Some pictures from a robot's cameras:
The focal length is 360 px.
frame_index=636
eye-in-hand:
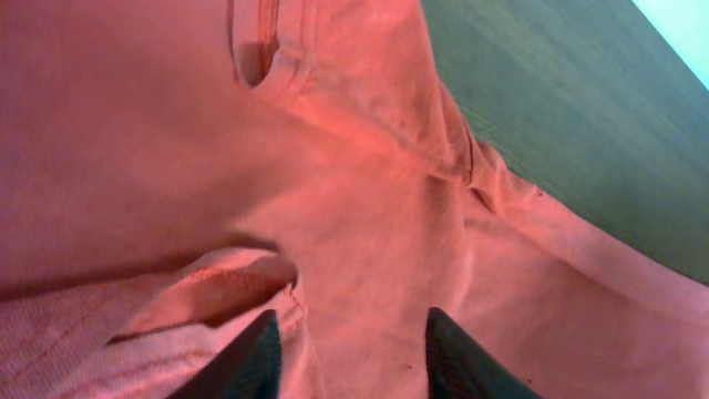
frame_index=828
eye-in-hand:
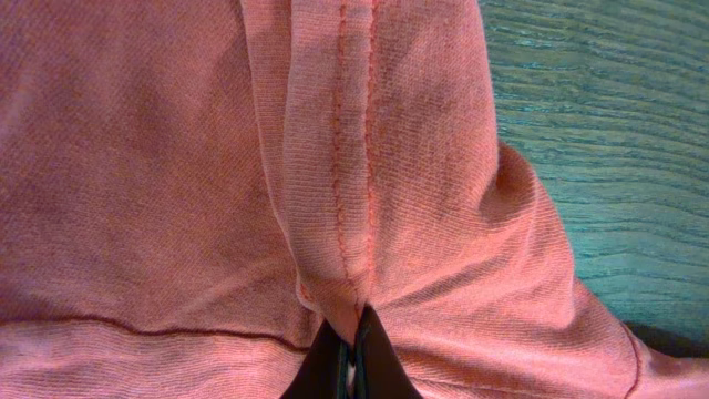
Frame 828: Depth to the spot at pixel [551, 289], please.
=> About 10.7 cm
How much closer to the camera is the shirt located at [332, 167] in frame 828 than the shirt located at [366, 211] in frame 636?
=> 8.1 cm
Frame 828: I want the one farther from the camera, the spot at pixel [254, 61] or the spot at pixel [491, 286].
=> The spot at pixel [491, 286]
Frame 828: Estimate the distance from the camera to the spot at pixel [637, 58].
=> About 9.9 cm
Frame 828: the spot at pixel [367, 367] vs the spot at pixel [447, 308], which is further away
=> The spot at pixel [447, 308]
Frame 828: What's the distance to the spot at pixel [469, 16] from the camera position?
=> About 8.0 cm
